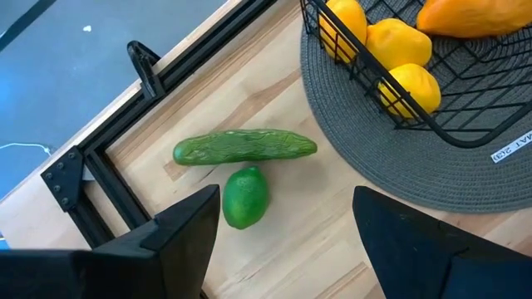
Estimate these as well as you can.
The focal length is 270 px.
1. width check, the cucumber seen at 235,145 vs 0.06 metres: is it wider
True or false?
false
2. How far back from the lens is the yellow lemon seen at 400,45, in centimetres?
27.0 centimetres from the camera.
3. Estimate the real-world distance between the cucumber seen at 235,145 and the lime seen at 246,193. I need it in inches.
Somewhere around 2.1 inches.
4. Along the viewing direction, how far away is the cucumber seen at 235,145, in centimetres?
Approximately 29.5 centimetres.
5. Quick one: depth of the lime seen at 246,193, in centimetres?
Close to 28.3 centimetres.
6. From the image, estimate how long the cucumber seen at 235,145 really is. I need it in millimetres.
About 156 millimetres, I think.
